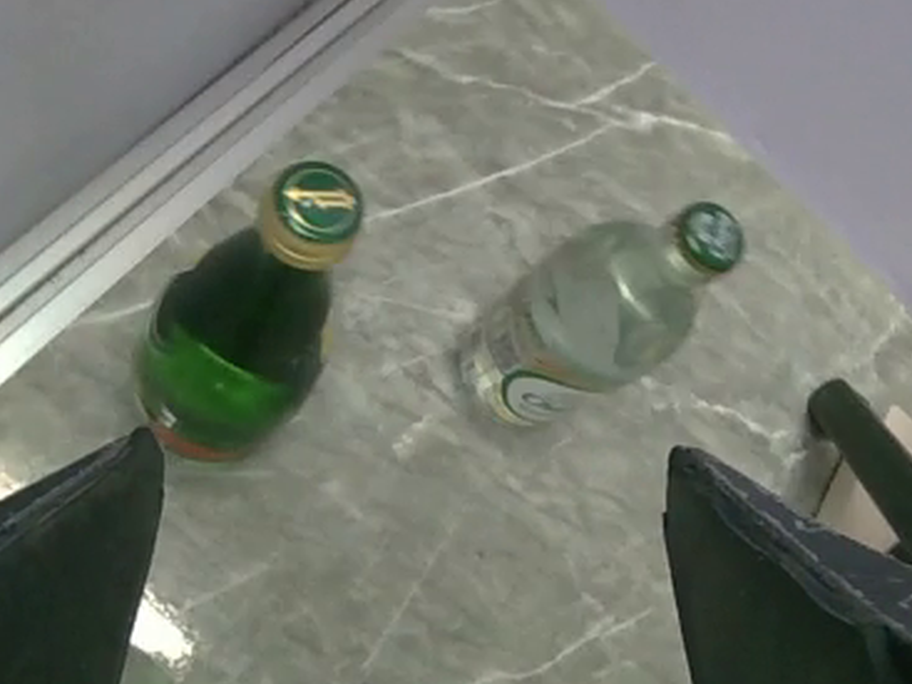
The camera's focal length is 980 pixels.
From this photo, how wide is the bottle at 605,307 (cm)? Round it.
6 cm
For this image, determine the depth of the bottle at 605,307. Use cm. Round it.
38 cm
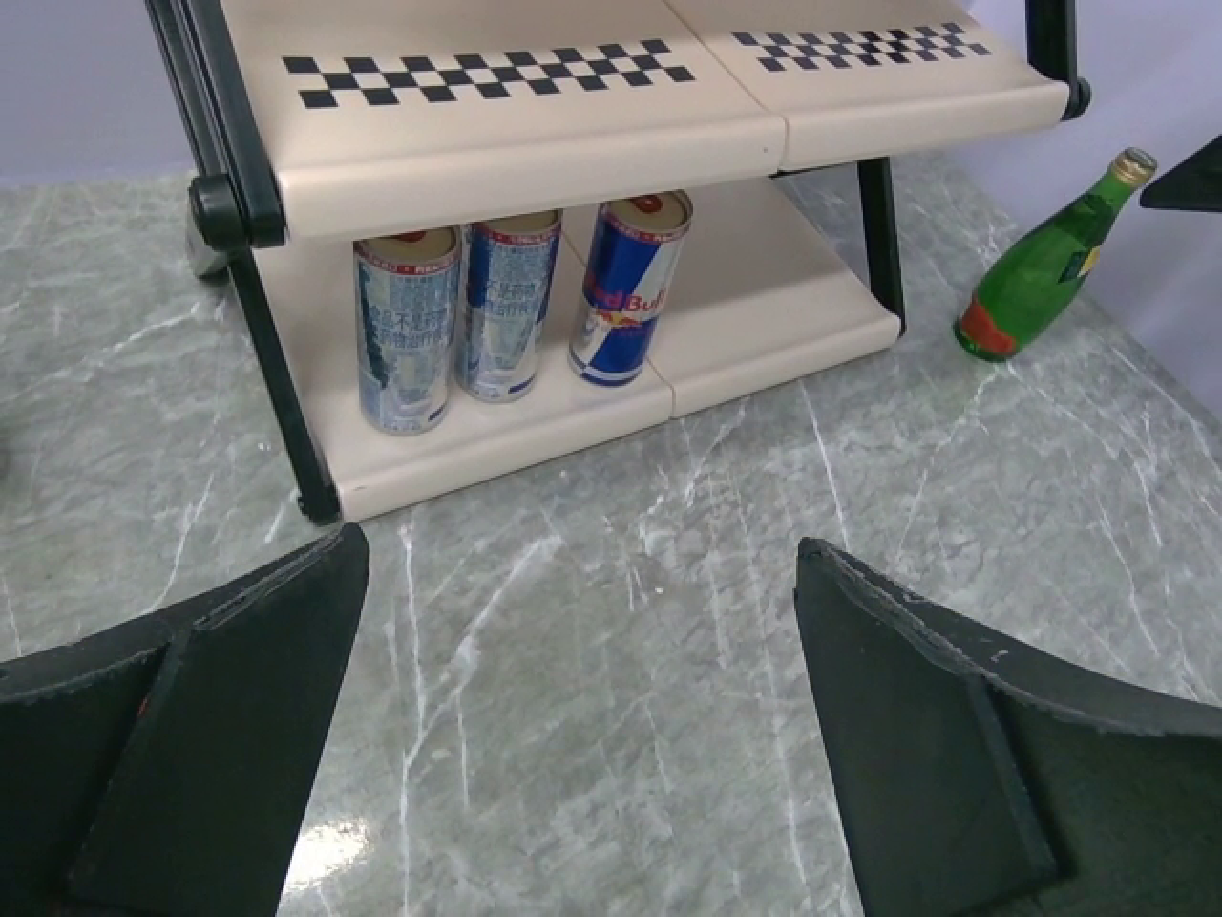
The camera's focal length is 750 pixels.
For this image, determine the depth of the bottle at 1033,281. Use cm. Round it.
59 cm
